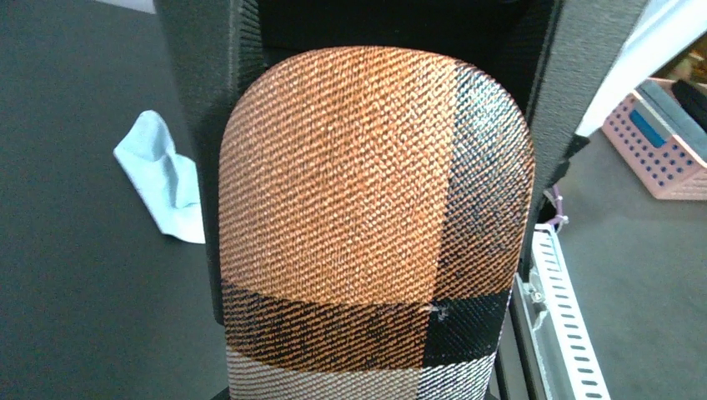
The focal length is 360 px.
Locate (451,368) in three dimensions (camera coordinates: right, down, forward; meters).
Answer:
(0.020, 0.034, 0.075)

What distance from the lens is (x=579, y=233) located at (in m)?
0.468

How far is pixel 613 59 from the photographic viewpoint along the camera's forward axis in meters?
0.072

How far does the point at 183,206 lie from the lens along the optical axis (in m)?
0.354

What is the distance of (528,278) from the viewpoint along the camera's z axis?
0.403m

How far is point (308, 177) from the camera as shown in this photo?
0.209ft

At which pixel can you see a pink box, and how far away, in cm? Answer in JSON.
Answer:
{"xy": [659, 142], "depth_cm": 54.1}

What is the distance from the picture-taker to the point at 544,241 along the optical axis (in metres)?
0.444

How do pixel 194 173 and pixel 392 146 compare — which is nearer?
pixel 392 146

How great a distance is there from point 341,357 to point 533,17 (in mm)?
80

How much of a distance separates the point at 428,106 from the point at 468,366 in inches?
2.12

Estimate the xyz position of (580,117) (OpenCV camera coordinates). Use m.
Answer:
(0.047, -0.018, 0.075)

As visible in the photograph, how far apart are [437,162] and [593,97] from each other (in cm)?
3.9

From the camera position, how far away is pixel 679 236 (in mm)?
515

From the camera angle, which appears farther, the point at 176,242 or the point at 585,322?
the point at 585,322

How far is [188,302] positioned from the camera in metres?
0.308

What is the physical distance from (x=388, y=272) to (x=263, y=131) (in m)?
0.034
